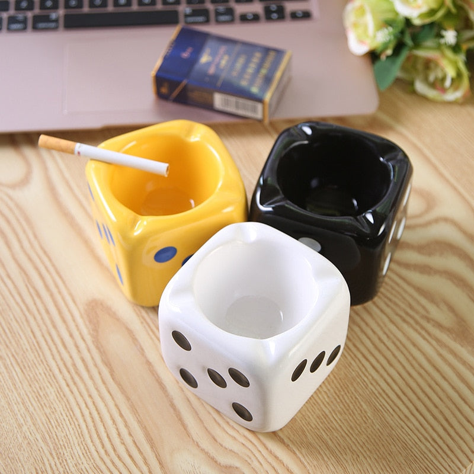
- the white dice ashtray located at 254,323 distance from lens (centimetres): 54.3
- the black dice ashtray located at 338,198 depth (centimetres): 60.5
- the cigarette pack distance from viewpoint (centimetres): 64.8
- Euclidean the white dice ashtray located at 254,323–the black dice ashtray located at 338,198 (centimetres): 10.5
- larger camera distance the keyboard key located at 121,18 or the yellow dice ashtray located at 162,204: keyboard key
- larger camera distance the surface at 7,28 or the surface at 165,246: surface at 7,28
